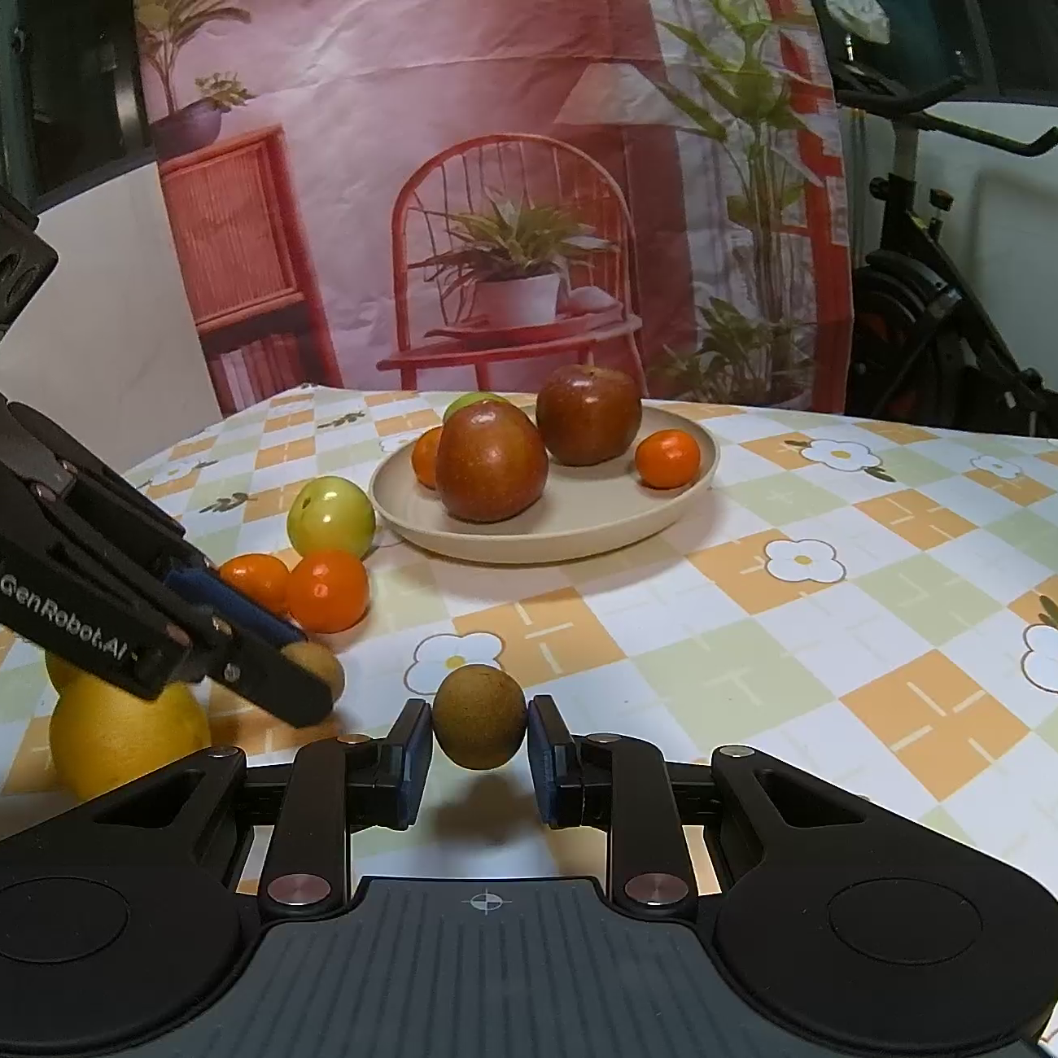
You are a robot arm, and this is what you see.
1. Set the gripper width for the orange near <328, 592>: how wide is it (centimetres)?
3.6 cm.
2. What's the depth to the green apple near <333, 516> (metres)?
0.290 m.
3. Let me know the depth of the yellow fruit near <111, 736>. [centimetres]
15.6 cm.
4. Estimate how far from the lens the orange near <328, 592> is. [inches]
9.9 in.
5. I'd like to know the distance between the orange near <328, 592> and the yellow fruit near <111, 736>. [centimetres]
11.4 cm.
